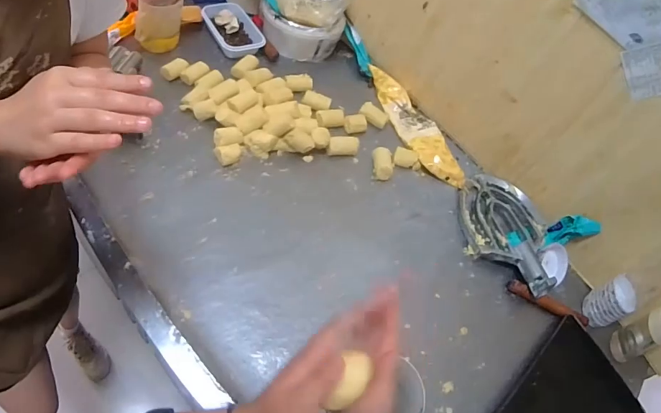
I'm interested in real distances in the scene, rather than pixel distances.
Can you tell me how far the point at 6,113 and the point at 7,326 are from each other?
44.6cm

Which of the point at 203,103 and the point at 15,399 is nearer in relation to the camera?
the point at 15,399

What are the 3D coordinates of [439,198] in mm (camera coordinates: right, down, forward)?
(243, -15, 973)

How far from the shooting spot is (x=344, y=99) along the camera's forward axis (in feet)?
3.487

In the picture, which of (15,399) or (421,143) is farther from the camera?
(421,143)

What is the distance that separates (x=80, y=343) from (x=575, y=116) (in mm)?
1506

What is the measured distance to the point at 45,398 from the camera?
654 millimetres

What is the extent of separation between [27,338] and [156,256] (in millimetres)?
290

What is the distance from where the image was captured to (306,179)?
2.926 feet

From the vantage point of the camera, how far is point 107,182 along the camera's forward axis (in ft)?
2.406

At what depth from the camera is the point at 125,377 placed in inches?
50.96

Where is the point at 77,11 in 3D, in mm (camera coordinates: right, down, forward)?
(-313, -239, 448)

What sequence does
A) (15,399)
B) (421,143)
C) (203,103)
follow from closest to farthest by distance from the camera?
(15,399) → (203,103) → (421,143)

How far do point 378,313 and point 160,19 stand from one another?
0.819m

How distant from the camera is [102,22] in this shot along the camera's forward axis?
532 millimetres

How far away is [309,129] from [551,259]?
636 millimetres

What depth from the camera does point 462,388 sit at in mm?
742

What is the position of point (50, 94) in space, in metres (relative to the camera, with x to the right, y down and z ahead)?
(-0.234, -0.090, 0.310)

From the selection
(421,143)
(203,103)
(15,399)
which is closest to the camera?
(15,399)

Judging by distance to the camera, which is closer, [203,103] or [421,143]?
[203,103]

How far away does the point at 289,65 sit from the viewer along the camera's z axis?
108.1 cm

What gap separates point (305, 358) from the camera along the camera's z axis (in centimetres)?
33.3

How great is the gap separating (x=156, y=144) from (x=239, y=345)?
0.420 metres
